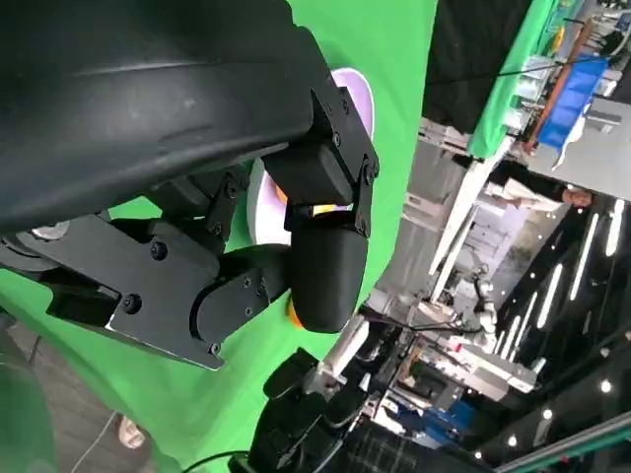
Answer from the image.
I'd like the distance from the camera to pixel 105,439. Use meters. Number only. 1.49
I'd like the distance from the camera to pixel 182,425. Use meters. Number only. 0.39
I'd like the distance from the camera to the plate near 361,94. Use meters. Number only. 0.37
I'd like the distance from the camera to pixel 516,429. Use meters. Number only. 4.47
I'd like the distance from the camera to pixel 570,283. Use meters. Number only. 4.57
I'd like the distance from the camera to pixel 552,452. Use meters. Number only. 3.61
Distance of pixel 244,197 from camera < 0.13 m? No.
